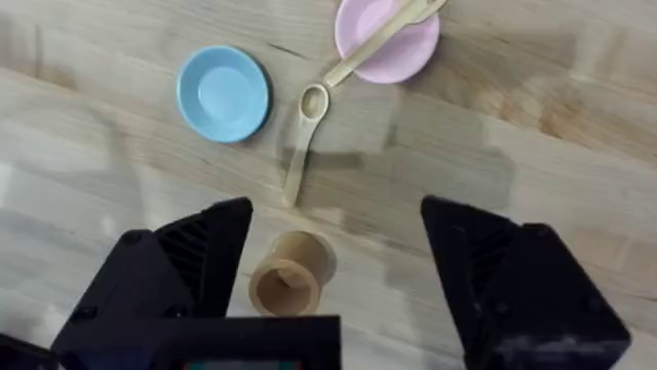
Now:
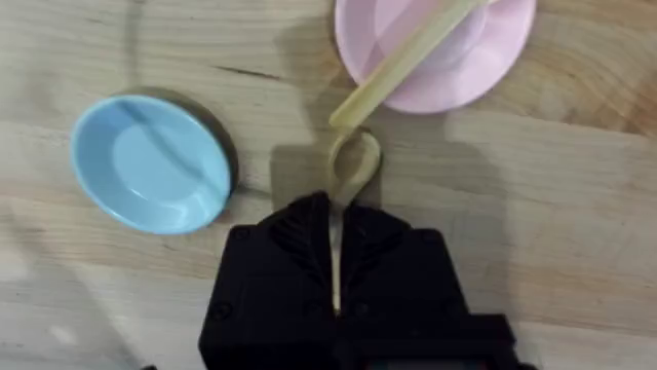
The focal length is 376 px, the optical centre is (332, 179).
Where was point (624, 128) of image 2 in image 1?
[498, 116]
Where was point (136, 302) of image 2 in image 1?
[169, 205]
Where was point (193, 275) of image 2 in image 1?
[216, 188]
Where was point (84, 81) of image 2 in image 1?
[192, 41]
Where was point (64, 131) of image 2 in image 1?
[169, 69]
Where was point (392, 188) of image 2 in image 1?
[357, 137]
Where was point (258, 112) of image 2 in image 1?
[284, 74]
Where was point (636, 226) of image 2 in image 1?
[515, 190]
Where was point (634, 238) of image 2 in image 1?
[515, 201]
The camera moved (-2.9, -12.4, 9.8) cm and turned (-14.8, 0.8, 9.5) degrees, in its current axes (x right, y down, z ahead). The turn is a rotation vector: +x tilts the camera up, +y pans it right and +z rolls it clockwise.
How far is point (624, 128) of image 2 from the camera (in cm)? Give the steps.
Match in image 1: (498, 116)
Lens distortion: small
Corrected for the turn = (498, 116) rotated by (14.8, -0.8, -9.5) degrees = (484, -19)
Parallax in y = -19 - 128 = -147 px
Pixels from centre = -19 - 179 = -198 px
Depth = (focal length × move down - pixels from centre × move ahead) / parallax = (376 × (-12.4) - (-198) × 9.8) / (-147) = (-4662.4 - (-1940.4)) / (-147) = -2722 / (-147) = 18.5 cm
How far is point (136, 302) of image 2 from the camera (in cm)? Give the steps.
Match in image 1: (169, 205)
Lens distortion: small
Corrected for the turn = (169, 205) rotated by (14.8, -0.8, -9.5) degrees = (160, 135)
Parallax in y = 135 - 302 = -167 px
Pixels from centre = 135 - 179 = -44 px
Depth = (focal length × move down - pixels from centre × move ahead) / parallax = (376 × (-12.4) - (-44) × 9.8) / (-167) = (-4662.4 - (-431.2)) / (-167) = -4231.2 / (-167) = 25.3 cm
